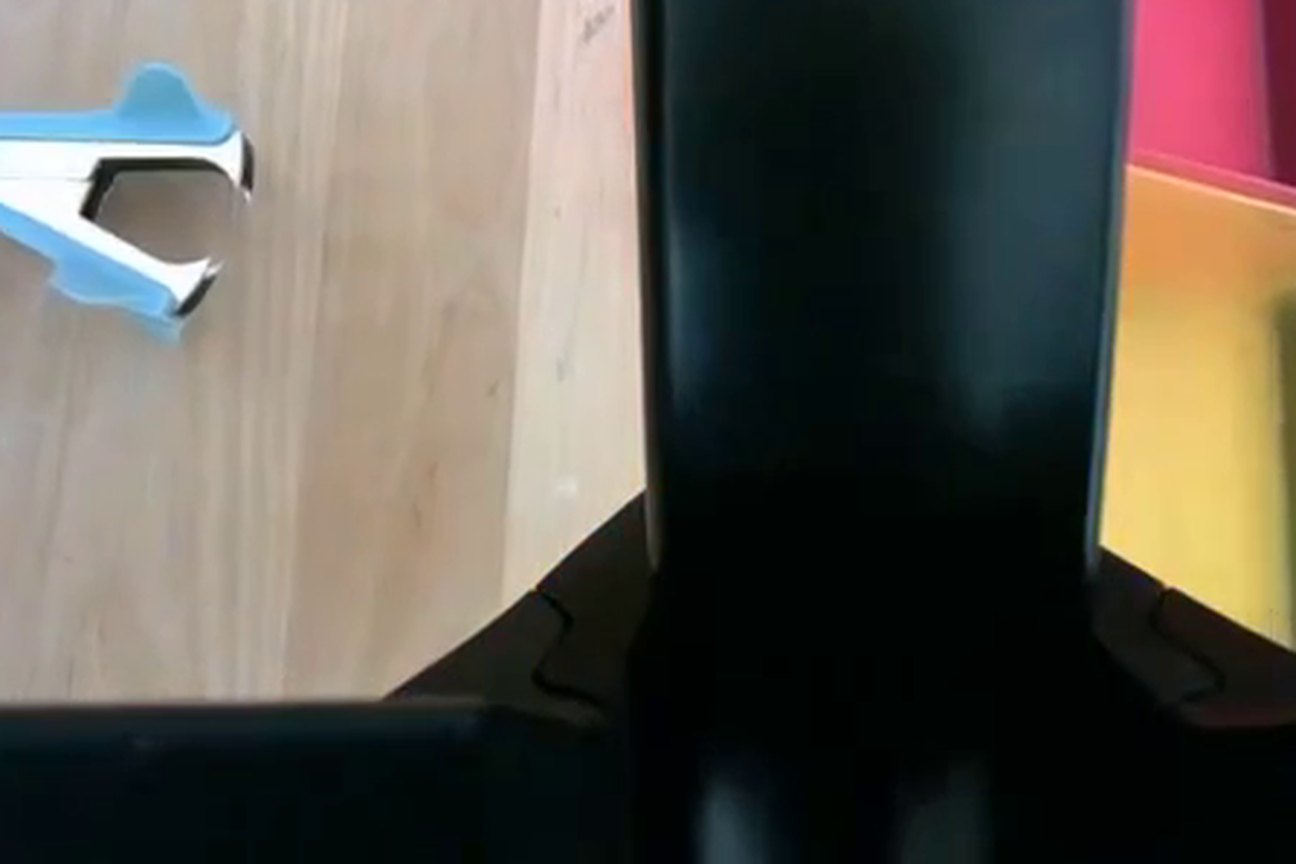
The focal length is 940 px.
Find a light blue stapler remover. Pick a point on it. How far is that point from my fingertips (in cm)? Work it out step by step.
Where the fingertips would meet: pixel (809, 508), depth ~ 10.9 cm
Light blue stapler remover: pixel (36, 166), depth ~ 18.5 cm
Ahead = object depth - fingertip depth = 18.5 - 10.9 = 7.6 cm
Right of the fingertips ~ -14.6 cm
Down from the fingertips ~ -5.5 cm
Distance = sqrt(ahead**2 + right**2 + down**2) = sqrt(7.6**2 + (-14.6)**2 + (-5.5)**2) = 17.4 cm
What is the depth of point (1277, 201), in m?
0.275
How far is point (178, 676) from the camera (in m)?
0.197
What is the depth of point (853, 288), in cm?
6.3
